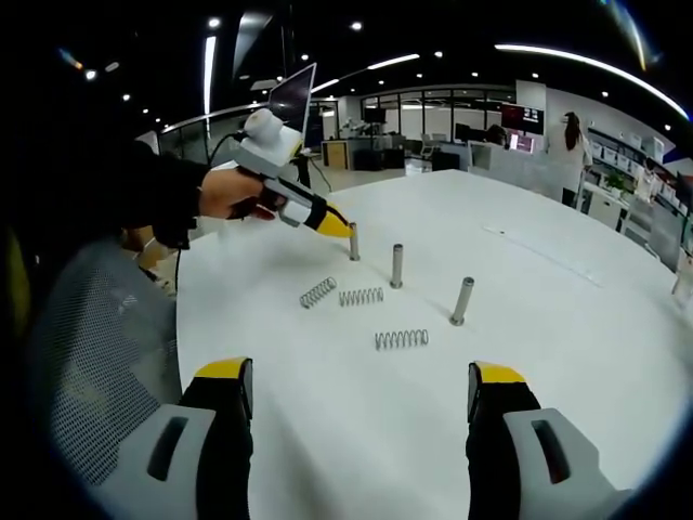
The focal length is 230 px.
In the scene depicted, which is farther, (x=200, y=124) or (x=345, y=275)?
(x=200, y=124)

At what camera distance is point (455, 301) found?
25.8cm

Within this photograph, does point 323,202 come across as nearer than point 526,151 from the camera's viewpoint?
Yes

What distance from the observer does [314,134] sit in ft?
17.20

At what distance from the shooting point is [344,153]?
4.55 metres

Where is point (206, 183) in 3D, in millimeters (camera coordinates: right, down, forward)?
(-180, -97, 220)

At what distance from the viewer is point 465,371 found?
0.588 feet

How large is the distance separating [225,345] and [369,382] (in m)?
0.16

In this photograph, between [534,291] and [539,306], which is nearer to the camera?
[539,306]

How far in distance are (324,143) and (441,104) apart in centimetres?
312.7

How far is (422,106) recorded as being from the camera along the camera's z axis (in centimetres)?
456.2

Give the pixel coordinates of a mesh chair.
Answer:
(92, 359)

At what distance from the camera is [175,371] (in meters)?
0.19

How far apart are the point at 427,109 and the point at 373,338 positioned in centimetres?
626.6

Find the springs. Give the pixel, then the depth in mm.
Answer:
(401,339), 219 mm

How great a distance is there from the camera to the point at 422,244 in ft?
1.26

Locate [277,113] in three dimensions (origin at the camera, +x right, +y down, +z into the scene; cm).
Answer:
(-25.4, -48.8, 59.1)

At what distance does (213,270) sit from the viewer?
1.156 ft

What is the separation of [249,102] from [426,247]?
6.29 m
